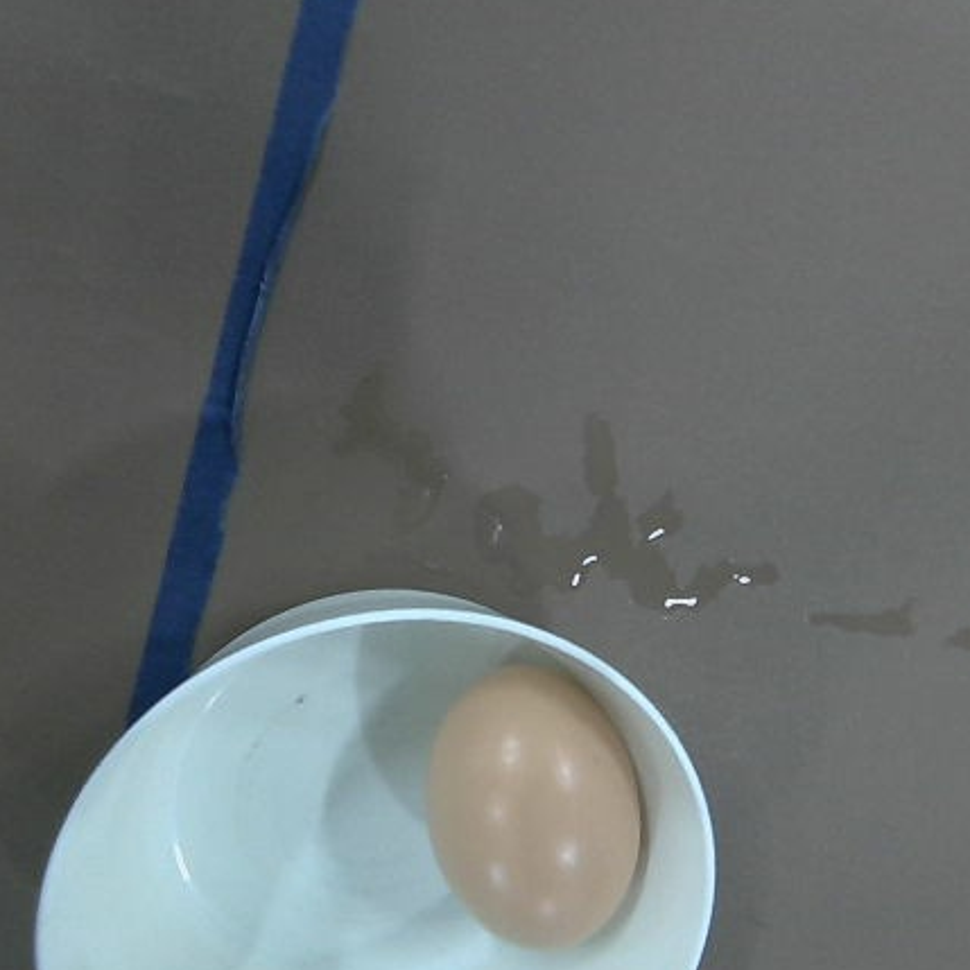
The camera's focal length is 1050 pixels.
1. Quick check: the egg seen at 557,855 wider than 2.5 centimeters?
yes
